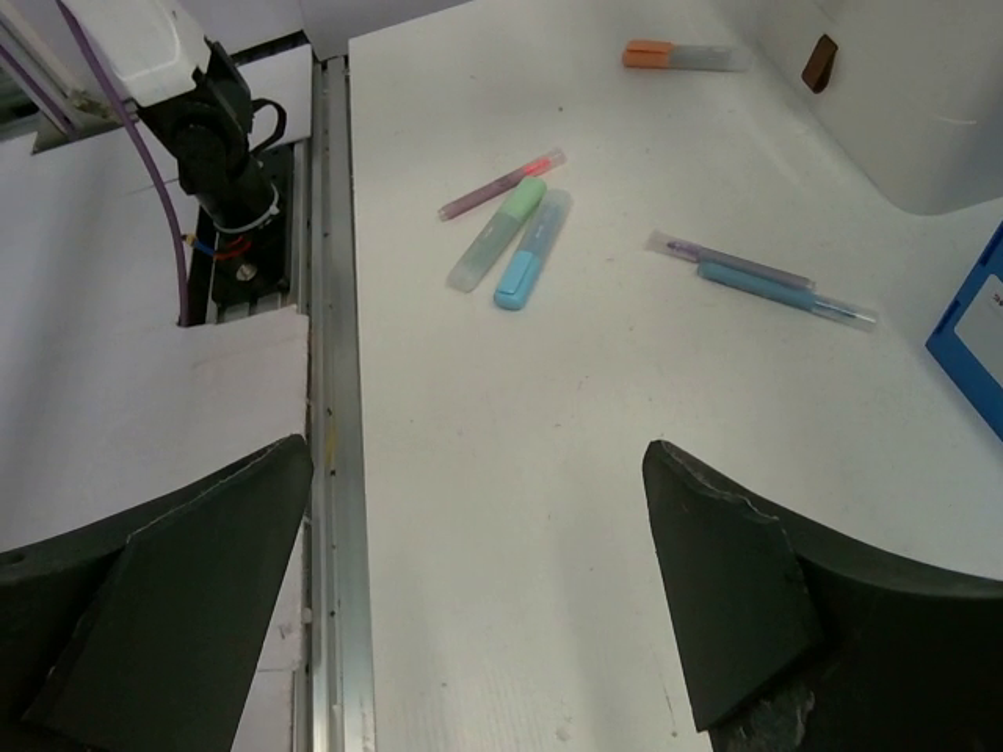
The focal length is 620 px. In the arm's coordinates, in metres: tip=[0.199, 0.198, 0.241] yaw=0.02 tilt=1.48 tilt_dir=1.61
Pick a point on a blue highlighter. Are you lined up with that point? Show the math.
Blue highlighter: at (513, 290)
Going straight down, the gripper lands at: (564, 643)
Offset right in the picture ≈ -0.023 m
Offset up in the picture ≈ 0.240 m
Picture right, in the arm's axes = (cos(yaw), sin(yaw)) = (cos(0.02), sin(0.02)) = (1.000, 0.020)
Picture up, in the arm's axes = (-sin(yaw), cos(yaw)) = (-0.020, 1.000)
Move = offset right × picture right + offset up × picture up = -0.023 × (1.000, 0.020) + 0.240 × (-0.020, 1.000) = (-0.028, 0.240) m
Target = tip + move = (0.199, 0.198) + (-0.028, 0.240) = (0.171, 0.438) m
Length of the move = √((-0.028)² + 0.240²) = 0.242 m
Lined up (within 0.02 m)? 0.242 ≥ 0.02, so no
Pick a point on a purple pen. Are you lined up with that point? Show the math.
Purple pen: at (555, 157)
Going straight down, the gripper lands at: (564, 643)
Offset right in the picture ≈ 0.015 m
Offset up in the picture ≈ 0.393 m
Picture right, in the arm's axes = (cos(yaw), sin(yaw)) = (cos(0.02), sin(0.02)) = (1.000, 0.020)
Picture up, in the arm's axes = (-sin(yaw), cos(yaw)) = (-0.020, 1.000)
Move = offset right × picture right + offset up × picture up = 0.015 × (1.000, 0.020) + 0.393 × (-0.020, 1.000) = (0.007, 0.393) m
Target = tip + move = (0.199, 0.198) + (0.007, 0.393) = (0.206, 0.591) m
Length of the move = √(0.007² + 0.393²) = 0.393 m
Lined up (within 0.02 m)? 0.393 ≥ 0.02, so no
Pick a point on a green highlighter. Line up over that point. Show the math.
Green highlighter: at (521, 204)
Going straight down, the gripper lands at: (564, 643)
Offset right in the picture ≈ -0.015 m
Offset up in the picture ≈ 0.330 m
Picture right, in the arm's axes = (cos(yaw), sin(yaw)) = (cos(0.02), sin(0.02)) = (1.000, 0.020)
Picture up, in the arm's axes = (-sin(yaw), cos(yaw)) = (-0.020, 1.000)
Move = offset right × picture right + offset up × picture up = -0.015 × (1.000, 0.020) + 0.330 × (-0.020, 1.000) = (-0.022, 0.330) m
Target = tip + move = (0.199, 0.198) + (-0.022, 0.330) = (0.177, 0.528) m
Length of the move = √((-0.022)² + 0.330²) = 0.331 m
Lined up before the move (within 0.02 m)? 0.331 ≥ 0.02, so no
